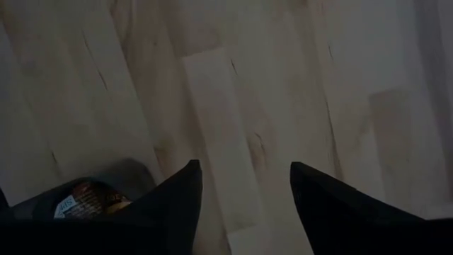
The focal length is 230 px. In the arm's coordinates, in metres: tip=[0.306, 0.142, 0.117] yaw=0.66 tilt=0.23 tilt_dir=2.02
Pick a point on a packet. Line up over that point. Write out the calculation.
Packet: at (84, 202)
Going straight down, the gripper lands at: (232, 130)
Error right in the picture ≈ -0.127 m
Error up in the picture ≈ -0.053 m
Picture right, in the arm's axes = (cos(yaw), sin(yaw)) = (cos(0.66), sin(0.66)) = (0.790, 0.613)
Picture up, in the arm's axes = (-sin(yaw), cos(yaw)) = (-0.613, 0.790)
Move = error right × picture right + error up × picture up = -0.127 × (0.790, 0.613) + (-0.053) × (-0.613, 0.790) = (-0.068, -0.120) m
New position = tip + move = (0.306, 0.142) + (-0.068, -0.120) = (0.238, 0.022) m
Distance to move = √((-0.068)² + (-0.120)²) = 0.138 m
Already lined up (within 0.02 m)? 0.138 ≥ 0.02, so no
